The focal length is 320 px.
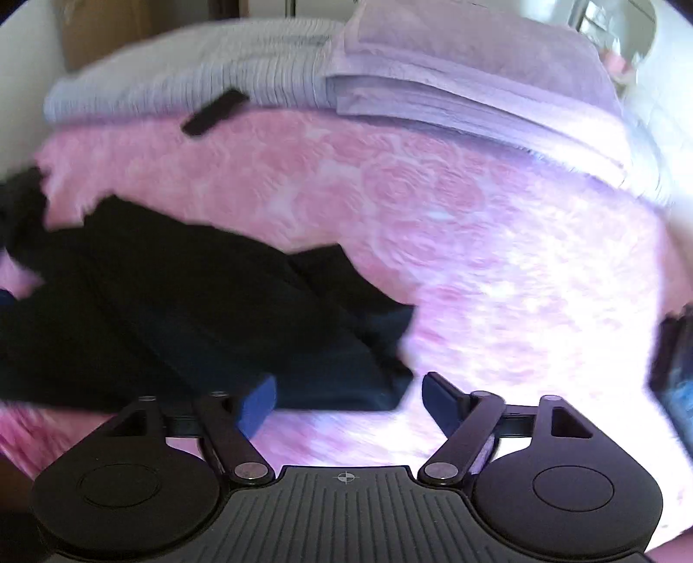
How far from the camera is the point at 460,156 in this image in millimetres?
579

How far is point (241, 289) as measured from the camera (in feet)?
1.168

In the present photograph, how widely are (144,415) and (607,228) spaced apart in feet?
2.726

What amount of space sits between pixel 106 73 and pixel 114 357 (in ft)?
2.783

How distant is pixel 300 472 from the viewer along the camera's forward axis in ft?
0.186

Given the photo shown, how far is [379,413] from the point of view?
0.330 m

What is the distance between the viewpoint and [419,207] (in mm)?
503

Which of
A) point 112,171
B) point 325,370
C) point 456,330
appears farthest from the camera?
point 112,171

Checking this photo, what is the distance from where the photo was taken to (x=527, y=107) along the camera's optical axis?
0.490 m

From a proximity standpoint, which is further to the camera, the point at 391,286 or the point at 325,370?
the point at 391,286

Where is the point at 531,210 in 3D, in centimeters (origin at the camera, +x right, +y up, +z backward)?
(37.0, 16.9, -52.8)

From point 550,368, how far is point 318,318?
34.0 cm

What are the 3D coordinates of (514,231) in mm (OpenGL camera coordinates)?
(306, 117, -499)

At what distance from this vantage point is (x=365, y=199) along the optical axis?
50.0cm

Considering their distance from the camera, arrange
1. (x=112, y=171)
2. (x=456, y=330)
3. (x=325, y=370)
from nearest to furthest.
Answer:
1. (x=325, y=370)
2. (x=456, y=330)
3. (x=112, y=171)

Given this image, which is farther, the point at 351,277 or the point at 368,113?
the point at 368,113

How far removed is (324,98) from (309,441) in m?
0.667

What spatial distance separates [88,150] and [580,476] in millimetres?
935

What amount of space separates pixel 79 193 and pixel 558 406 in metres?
0.780

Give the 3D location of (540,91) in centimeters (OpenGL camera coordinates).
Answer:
(40.6, 41.9, -46.1)

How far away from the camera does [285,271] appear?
38.1 centimetres

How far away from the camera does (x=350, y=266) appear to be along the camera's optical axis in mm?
406

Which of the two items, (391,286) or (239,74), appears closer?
(391,286)
